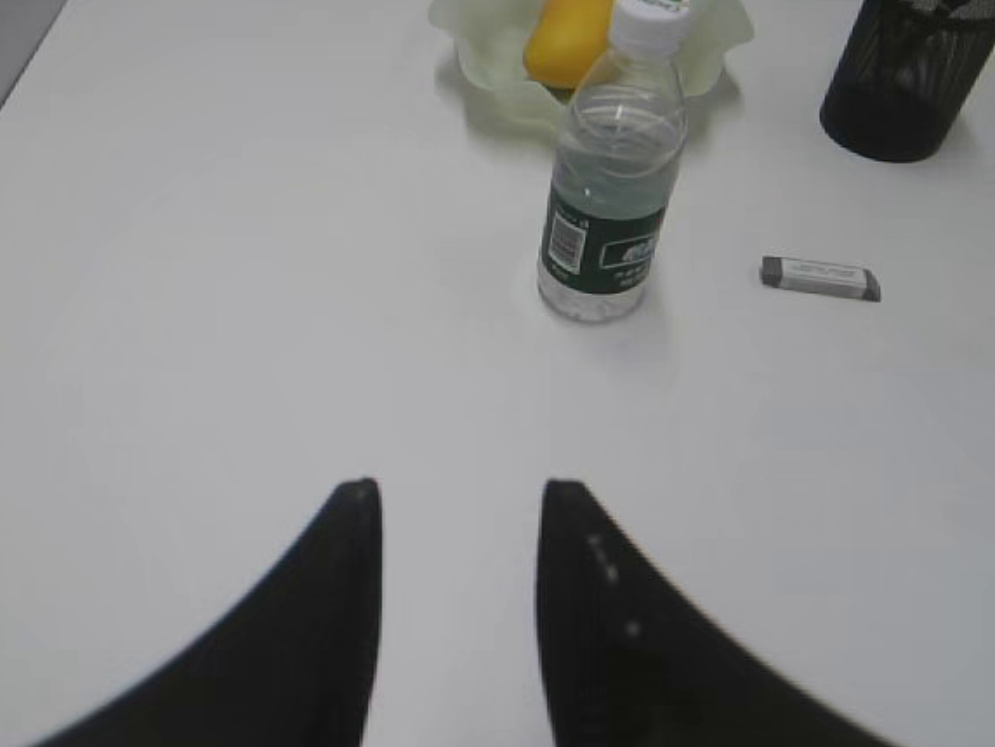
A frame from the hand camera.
Find how much the bottle is above or below the end effector axis, per the wrist camera. Answer in cm. Reply in plain English.
Answer:
Roughly 1.2 centimetres up.
